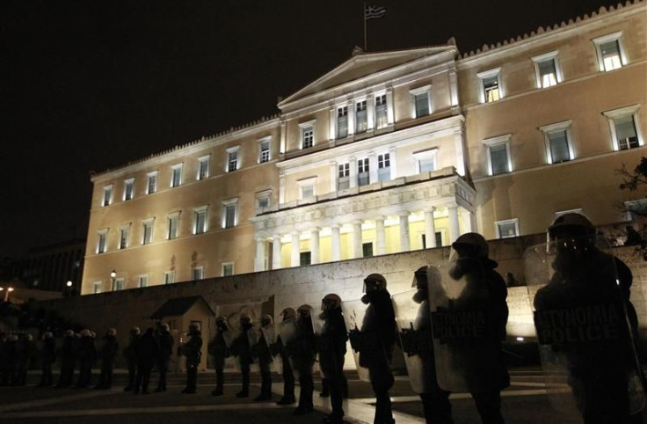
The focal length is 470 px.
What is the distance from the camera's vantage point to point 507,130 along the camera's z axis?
2728 centimetres

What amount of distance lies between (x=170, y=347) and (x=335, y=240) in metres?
16.5

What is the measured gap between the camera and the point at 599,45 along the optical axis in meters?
25.7

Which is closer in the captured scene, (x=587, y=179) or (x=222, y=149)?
(x=587, y=179)

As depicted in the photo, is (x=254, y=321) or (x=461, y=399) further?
(x=254, y=321)

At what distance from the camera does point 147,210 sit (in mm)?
42500

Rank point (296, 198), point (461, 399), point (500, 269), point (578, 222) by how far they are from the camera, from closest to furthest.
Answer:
1. point (578, 222)
2. point (461, 399)
3. point (500, 269)
4. point (296, 198)

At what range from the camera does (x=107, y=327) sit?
2702 cm

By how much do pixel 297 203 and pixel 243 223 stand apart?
7.32 m

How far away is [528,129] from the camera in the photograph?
26719 mm

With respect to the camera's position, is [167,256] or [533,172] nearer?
[533,172]

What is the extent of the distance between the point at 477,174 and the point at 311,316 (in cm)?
2212

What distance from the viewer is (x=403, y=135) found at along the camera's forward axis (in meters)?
29.5

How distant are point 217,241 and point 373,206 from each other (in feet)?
49.7

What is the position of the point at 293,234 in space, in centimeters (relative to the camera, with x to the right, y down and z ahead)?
(-192, 142, 3008)

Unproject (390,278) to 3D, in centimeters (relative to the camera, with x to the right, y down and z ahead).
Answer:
(273, 270, 1928)

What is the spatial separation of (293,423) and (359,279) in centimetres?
1369

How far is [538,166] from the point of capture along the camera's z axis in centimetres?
2598

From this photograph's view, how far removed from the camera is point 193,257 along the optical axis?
124 feet

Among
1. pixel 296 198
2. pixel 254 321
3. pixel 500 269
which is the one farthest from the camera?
pixel 296 198

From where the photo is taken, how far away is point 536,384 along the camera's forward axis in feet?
31.1

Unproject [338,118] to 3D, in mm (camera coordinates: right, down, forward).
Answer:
(1075, -6541, 33125)

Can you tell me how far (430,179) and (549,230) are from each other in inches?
880
